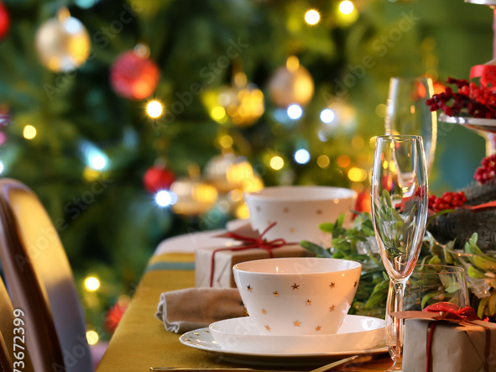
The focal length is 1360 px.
Give me the depth of the white plate at (x=266, y=358).
The distance between the lens and the white plate at (x=266, y=358) is 4.5ft.
What length does the white plate at (x=266, y=358) have?
From one end to the other, the white plate at (x=266, y=358) is roughly 0.7ft.
The white plate at (x=266, y=358) and the empty wine glass at (x=399, y=226): distance?
The Euclidean distance from the white plate at (x=266, y=358) to the empty wine glass at (x=399, y=226) measures 0.6ft.
